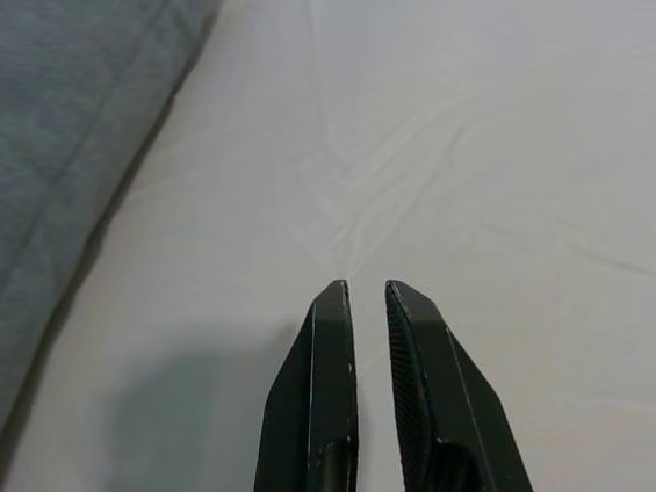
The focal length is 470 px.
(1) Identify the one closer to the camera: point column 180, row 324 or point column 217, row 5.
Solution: point column 180, row 324
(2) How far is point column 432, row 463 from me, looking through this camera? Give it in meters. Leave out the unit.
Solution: 0.068
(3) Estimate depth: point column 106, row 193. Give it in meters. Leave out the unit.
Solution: 0.204
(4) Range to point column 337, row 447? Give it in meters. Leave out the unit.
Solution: 0.066
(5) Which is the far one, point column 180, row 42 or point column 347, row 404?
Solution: point column 180, row 42
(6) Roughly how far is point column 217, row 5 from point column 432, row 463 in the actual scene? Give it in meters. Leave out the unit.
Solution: 0.279
